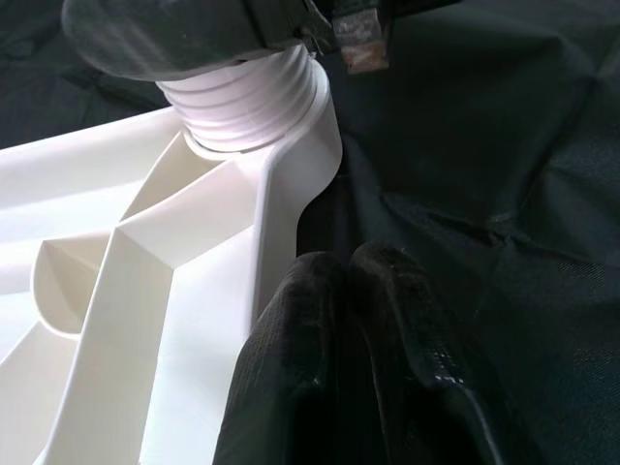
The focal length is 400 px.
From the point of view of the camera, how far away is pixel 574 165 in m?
0.126

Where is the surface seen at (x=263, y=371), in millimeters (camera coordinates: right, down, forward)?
(-7, 20, 58)

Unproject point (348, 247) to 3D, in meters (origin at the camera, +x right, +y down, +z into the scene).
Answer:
(0.012, 0.005, 0.135)

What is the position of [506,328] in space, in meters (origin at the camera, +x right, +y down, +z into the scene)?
(0.053, 0.026, 0.108)

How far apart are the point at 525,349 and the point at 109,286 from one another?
118mm

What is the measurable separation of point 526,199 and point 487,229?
1.6 cm

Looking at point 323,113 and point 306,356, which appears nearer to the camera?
point 306,356

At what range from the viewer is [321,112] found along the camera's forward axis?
0.123 meters

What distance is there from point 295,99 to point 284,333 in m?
0.076

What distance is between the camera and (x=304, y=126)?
0.120 m

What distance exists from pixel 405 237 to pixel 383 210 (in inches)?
0.52

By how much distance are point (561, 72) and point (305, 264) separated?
0.132 meters

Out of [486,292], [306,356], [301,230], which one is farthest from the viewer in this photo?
[301,230]

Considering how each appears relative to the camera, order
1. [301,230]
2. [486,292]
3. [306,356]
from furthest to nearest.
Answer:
[301,230]
[486,292]
[306,356]

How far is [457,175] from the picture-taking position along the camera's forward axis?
0.136 metres

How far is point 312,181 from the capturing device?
0.427 ft

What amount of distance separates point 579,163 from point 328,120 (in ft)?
0.271

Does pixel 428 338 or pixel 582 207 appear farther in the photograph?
pixel 582 207

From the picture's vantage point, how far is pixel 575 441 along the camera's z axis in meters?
0.088

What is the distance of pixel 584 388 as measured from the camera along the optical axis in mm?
93

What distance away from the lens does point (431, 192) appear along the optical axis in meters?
0.137

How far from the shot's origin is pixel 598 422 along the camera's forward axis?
0.088 meters
